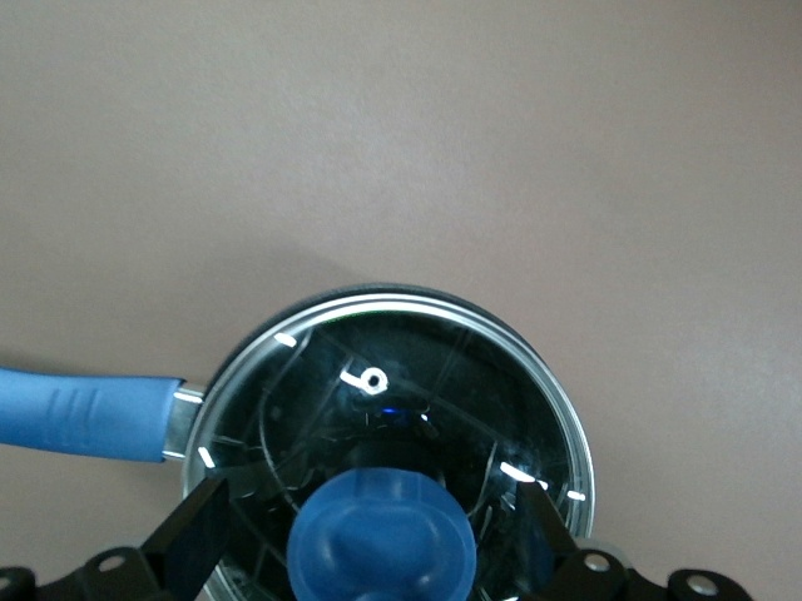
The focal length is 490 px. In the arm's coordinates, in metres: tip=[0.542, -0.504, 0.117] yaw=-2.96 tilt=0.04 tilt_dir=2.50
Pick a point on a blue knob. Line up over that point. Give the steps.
Blue knob: at (382, 545)
Spot straight below the gripper: (374, 489)
Offset right in the picture ≈ 0.003 m
Offset up in the picture ≈ -0.007 m
Picture right, in the arm's axes = (cos(yaw), sin(yaw)) = (cos(-2.96), sin(-2.96)) = (-0.984, -0.181)
Picture up, in the arm's axes = (-sin(yaw), cos(yaw)) = (0.181, -0.984)
Move = offset right × picture right + offset up × picture up = 0.003 × (-0.984, -0.181) + (-0.007) × (0.181, -0.984) = (-0.004, 0.006) m
New position = tip + move = (0.542, -0.504) + (-0.004, 0.006) = (0.538, -0.498) m
Distance to move = √((-0.004)² + 0.006²) = 0.007 m
Lined up already (within 0.02 m)? 0.007 < 0.02, so yes
